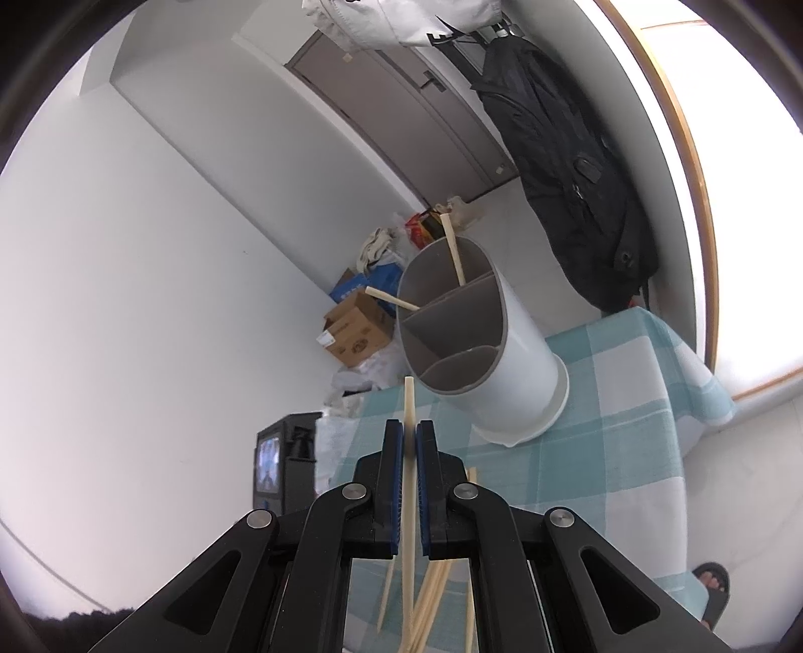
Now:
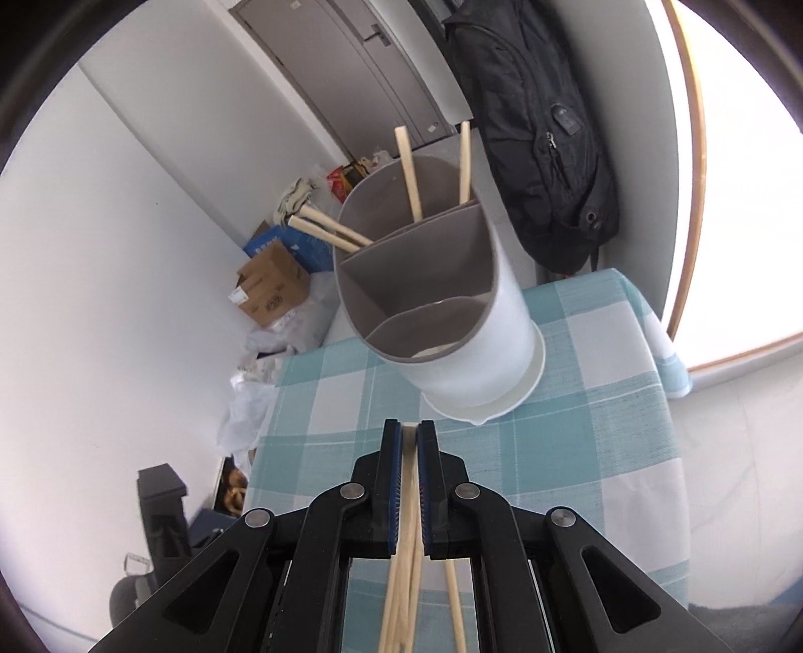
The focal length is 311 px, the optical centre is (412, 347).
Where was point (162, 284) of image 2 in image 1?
[253, 325]
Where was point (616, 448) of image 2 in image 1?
[622, 466]
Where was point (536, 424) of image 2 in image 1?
[559, 446]
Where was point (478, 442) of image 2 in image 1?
[511, 462]
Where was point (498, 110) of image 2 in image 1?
[528, 171]
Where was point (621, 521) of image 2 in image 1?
[621, 531]
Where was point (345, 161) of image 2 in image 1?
[421, 208]
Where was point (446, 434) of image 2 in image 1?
[487, 455]
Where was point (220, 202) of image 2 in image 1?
[305, 251]
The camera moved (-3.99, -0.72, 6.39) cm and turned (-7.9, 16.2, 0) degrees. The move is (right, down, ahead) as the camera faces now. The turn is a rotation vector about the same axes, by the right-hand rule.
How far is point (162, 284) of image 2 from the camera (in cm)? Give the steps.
Same point in image 1: (253, 325)
Lens distortion: too large to triangulate
Depth by eye ≈ 84.0 cm
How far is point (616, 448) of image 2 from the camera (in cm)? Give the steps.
Same point in image 1: (622, 466)
Lens distortion: too large to triangulate
Depth by eye ≈ 17.9 cm
